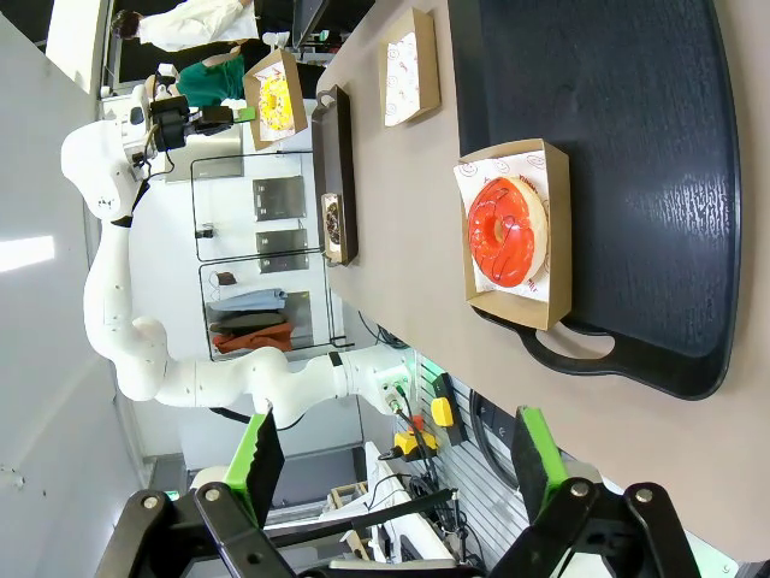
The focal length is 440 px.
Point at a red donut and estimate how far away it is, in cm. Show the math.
Pixel: (508, 230)
Endpoints: (507, 180), (507, 287)
Apparent span = 287 - 180 = 107 px
True span ~ 9.0 cm
Depth = focal length * true span / apparent span = 440 * 9.0 / 107 = 37.0 cm
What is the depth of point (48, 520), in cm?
183.6
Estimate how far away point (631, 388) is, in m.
0.282
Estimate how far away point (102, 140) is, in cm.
53.5
